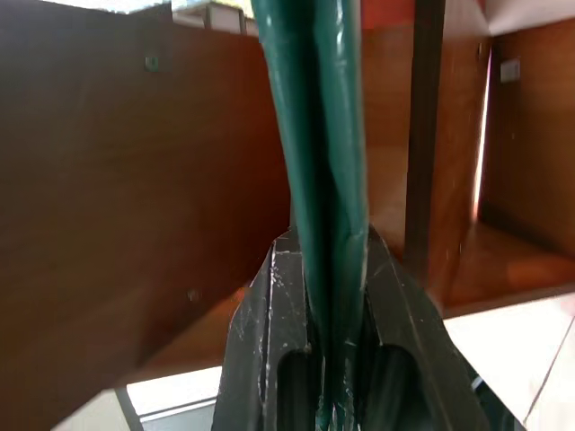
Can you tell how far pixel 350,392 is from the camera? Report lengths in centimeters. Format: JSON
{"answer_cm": 6.7}
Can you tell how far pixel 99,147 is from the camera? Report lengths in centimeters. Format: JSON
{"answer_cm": 16.0}
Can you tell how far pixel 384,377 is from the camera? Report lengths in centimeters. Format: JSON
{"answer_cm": 6.1}
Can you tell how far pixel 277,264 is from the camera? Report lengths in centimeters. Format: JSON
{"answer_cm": 7.4}
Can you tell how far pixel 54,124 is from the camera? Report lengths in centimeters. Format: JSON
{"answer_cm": 14.3}
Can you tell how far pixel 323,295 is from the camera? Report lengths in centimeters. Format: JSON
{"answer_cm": 6.4}
